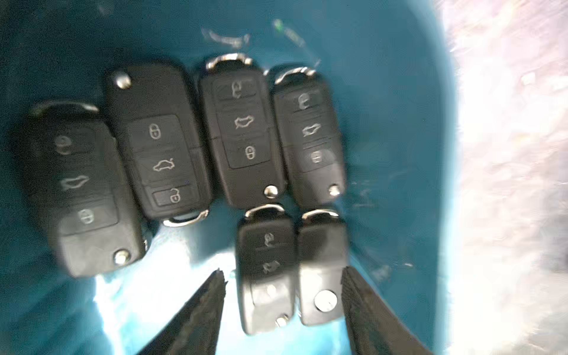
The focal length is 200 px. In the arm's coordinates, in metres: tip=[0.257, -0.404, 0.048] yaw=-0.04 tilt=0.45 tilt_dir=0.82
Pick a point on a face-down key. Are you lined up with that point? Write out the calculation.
Face-down key: at (322, 267)
Where the gripper would land: (279, 274)
Error right in the image ≈ 0.023 m
Error up in the image ≈ 0.000 m
Image right, in the arm's axes = (cos(yaw), sin(yaw)) = (cos(-0.04), sin(-0.04)) = (0.999, -0.040)
Image up, in the arm's axes = (-sin(yaw), cos(yaw)) = (0.040, 0.999)
Move = error right × image right + error up × image up = 0.023 × (0.999, -0.040) + 0.000 × (0.040, 0.999) = (0.023, -0.001) m
New position = tip + move = (0.257, -0.404) + (0.023, -0.001) = (0.280, -0.405) m
Distance to move = √(0.023² + (-0.001)²) = 0.023 m
Lined up (within 0.02 m)? 0.023 ≥ 0.02, so no
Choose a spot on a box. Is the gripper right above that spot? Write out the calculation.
Box: at (399, 123)
Where the gripper would land: (279, 274)
Error right in the image ≈ 0.041 m
Error up in the image ≈ 0.069 m
Image right, in the arm's axes = (cos(yaw), sin(yaw)) = (cos(-0.04), sin(-0.04)) = (0.999, -0.040)
Image up, in the arm's axes = (-sin(yaw), cos(yaw)) = (0.040, 0.999)
Move = error right × image right + error up × image up = 0.041 × (0.999, -0.040) + 0.069 × (0.040, 0.999) = (0.044, 0.067) m
New position = tip + move = (0.257, -0.404) + (0.044, 0.067) = (0.301, -0.337) m
Distance to move = √(0.044² + 0.067²) = 0.080 m
Lined up (within 0.02 m)? 0.080 ≥ 0.02, so no
